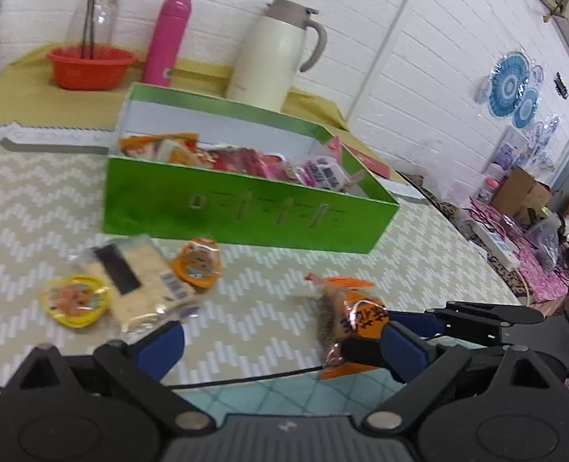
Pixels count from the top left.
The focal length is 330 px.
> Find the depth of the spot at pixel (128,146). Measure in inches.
around 10.3 in
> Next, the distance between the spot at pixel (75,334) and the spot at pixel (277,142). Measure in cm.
around 37.9 cm
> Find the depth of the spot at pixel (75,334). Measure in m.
around 0.161 m
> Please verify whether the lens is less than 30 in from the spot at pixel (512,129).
no
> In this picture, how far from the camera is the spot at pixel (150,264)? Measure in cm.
around 21.4 cm
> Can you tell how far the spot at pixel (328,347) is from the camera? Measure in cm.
around 22.2 cm
